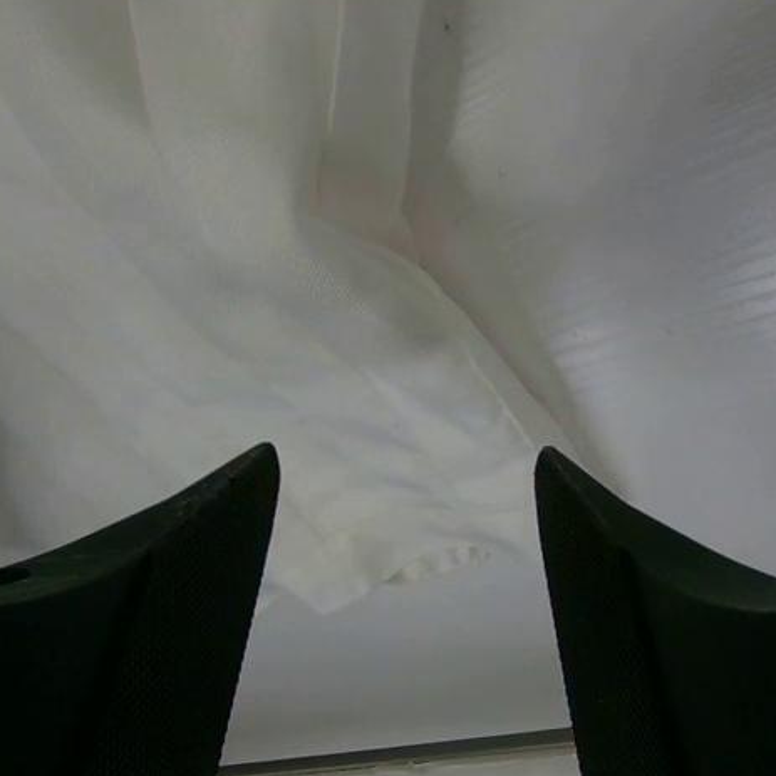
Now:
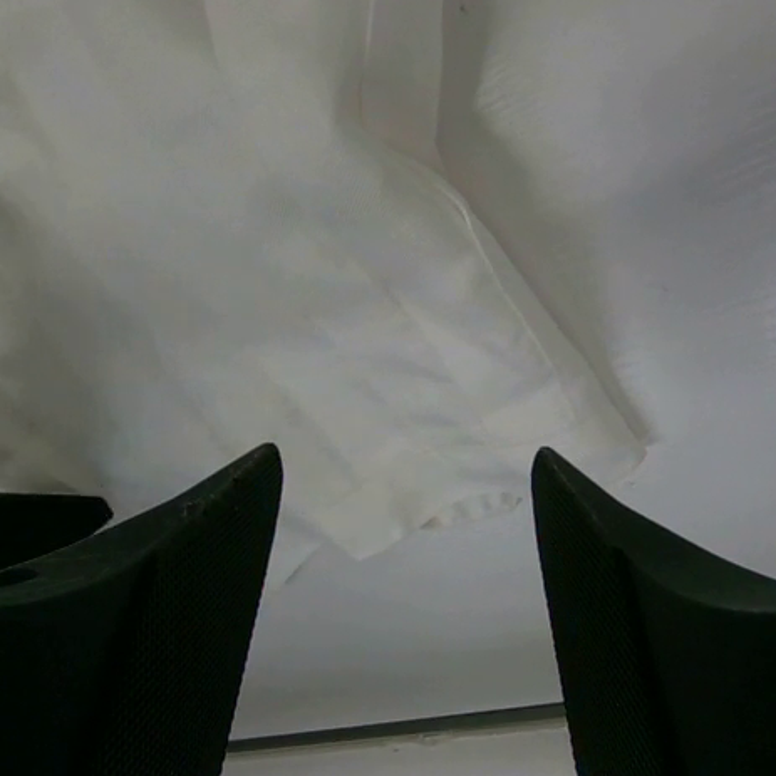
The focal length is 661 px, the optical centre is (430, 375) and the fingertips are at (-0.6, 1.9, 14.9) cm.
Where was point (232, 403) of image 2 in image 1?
[183, 457]
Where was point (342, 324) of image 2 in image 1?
[305, 392]
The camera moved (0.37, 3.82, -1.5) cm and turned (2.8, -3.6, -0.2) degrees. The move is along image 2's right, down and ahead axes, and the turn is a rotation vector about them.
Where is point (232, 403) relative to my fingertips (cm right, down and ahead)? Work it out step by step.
Same point in image 1: (183, 457)
Lens distortion: small
With the camera's turn undone = (183, 457) rotated by (-2.8, 3.6, 0.2) degrees = (227, 487)
Parallax in y = 487 - 403 = 84 px
Pixels from centre = 487 - 375 = 112 px
Depth = (focal length * move down - pixels from centre * move ahead) / parallax = (661 * 3.82 - 112 * (-1.5)) / 84 = (2525.02 - (-168)) / 84 = 2693.02 / 84 = 32.1 cm
Right of the camera = (x - centre x) * depth / focal length = (232 - 430) * 32.1 / 661 = -9.6 cm
Down from the camera = (y - centre y) * depth / focal length = (403 - 375) * 32.1 / 661 = 1.4 cm
From the fingertips = (right, down, depth) - fingertips = (-9.6, 1.4, 32.1) - (-0.6, 1.9, 14.9) = (-9.0, -0.5, 17.2) cm
Is that point where the fingertips would close? no
